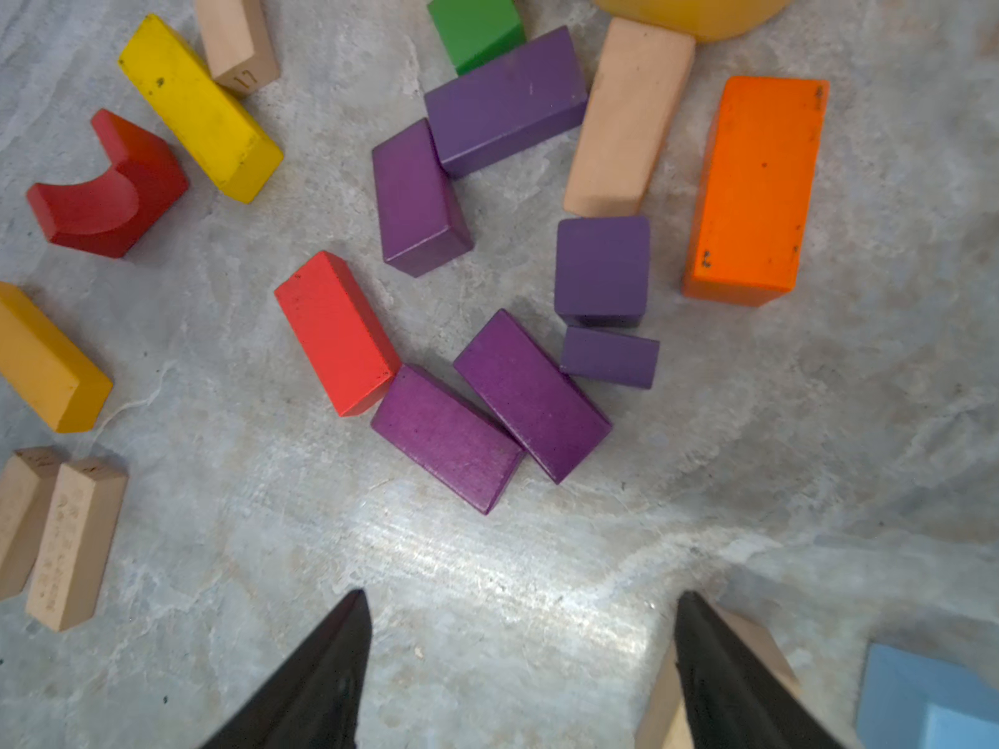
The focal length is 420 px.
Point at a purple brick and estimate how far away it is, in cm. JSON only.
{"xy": [519, 100], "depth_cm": 15.8}
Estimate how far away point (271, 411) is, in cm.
19.7
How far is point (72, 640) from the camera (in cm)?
21.9
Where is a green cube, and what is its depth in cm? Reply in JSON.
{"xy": [481, 29], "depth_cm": 16.5}
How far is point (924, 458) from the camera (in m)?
0.146
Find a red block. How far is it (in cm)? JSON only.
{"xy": [94, 216], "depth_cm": 20.1}
